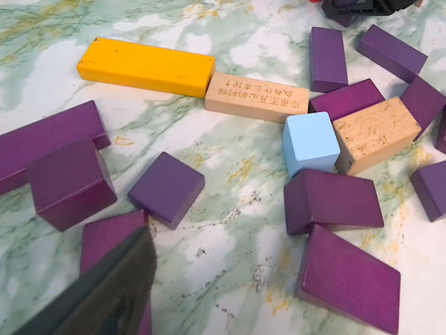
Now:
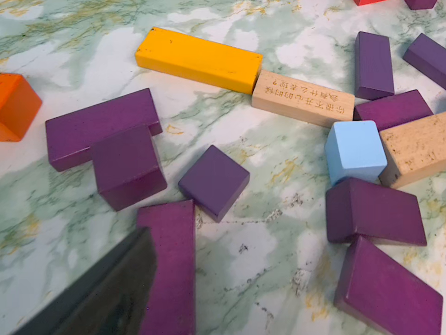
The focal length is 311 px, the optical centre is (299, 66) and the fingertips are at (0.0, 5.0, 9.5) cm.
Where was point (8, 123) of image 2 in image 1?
out of view
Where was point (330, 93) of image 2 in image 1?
[284, 89]
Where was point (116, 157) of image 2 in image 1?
[57, 174]
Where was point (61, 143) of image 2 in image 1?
out of view
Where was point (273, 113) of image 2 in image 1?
[228, 115]
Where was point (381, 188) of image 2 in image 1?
[338, 176]
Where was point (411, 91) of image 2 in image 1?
[364, 80]
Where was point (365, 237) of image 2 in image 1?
[322, 225]
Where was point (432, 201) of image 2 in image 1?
[388, 184]
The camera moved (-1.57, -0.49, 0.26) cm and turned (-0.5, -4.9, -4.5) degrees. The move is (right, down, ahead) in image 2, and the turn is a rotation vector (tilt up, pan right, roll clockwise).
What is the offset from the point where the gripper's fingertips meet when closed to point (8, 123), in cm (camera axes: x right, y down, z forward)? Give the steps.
In image 1: out of view, so can't triangulate
Depth ≈ 18.1 cm
Right of the camera ≈ -17.1 cm
Down from the camera ≈ 3.1 cm
From the fingertips = (right, down, depth) − fingertips = (-17.1, 3.1, 18.1) − (0.0, 5.0, 9.5) = (-17.1, -1.9, 8.6) cm
Between the fingers? no
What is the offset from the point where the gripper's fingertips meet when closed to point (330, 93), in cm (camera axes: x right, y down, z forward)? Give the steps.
In image 1: (284, 89)
Lens distortion: small
Corrected for the turn = (284, 89) rotated by (0.5, 4.9, 4.5) degrees = (309, 86)
Shift in x = 309 − 330 = -21 px
Pixels from centre = 309 − 299 = 10 px
Depth = (focal length × move right − pixels from centre × move ahead) / shift = (311 × (-1.57) − 10 × 0.26) / (-21) = (-488.27 − 2.6) / (-21) = -490.87 / (-21) = 23.4 cm
Right of the camera = (x − centre x) × depth / focal length = (330 − 299) × 23.4 / 311 = 2.3 cm
Down from the camera = (y − centre y) × depth / focal length = (93 − 66) × 23.4 / 311 = 2.0 cm
From the fingertips = (right, down, depth) − fingertips = (2.3, 2.0, 23.4) − (0.0, 5.0, 9.5) = (2.3, -3.0, 13.9) cm
Between the fingers? no
